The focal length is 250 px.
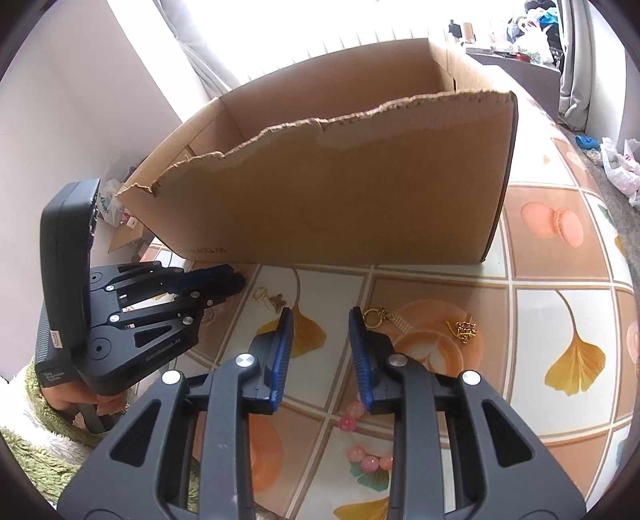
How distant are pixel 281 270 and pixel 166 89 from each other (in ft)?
3.102

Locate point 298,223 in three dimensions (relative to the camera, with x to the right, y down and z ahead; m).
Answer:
(-0.014, -0.019, 0.138)

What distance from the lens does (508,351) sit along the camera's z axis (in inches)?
3.76

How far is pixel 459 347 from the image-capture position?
108mm

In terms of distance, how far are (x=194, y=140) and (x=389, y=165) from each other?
0.261 metres

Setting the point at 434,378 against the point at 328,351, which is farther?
the point at 328,351

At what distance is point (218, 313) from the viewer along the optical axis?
178 millimetres

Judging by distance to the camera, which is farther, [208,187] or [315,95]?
[315,95]

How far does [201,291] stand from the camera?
140 mm

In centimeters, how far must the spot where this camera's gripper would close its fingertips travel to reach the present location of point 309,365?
2.8

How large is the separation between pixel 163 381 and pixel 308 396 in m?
0.081

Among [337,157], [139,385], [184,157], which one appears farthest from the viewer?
[184,157]

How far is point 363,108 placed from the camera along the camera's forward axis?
0.824 feet

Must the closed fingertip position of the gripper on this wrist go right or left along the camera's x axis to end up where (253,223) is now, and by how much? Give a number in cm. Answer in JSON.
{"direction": "left", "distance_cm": 4.4}

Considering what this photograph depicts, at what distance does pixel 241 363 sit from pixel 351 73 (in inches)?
11.38

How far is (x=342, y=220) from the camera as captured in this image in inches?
5.01

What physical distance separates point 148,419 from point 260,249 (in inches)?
5.35

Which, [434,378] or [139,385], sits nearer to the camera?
[434,378]

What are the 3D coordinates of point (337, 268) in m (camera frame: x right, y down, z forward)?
(0.009, 0.008, 0.165)

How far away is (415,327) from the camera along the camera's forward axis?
12.4cm

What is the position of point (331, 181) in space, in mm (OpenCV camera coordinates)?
(3, -33, 105)

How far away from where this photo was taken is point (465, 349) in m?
0.106

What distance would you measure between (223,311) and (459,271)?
17.0 centimetres

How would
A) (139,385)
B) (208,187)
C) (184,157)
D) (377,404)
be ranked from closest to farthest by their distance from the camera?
(377,404), (208,187), (139,385), (184,157)

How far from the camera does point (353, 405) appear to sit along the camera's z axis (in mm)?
110

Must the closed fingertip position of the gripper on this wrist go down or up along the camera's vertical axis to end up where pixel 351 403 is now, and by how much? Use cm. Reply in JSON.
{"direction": "down", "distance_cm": 3.9}

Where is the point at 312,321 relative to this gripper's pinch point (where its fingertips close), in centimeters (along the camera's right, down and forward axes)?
(-0.8, 0.4, 1.9)
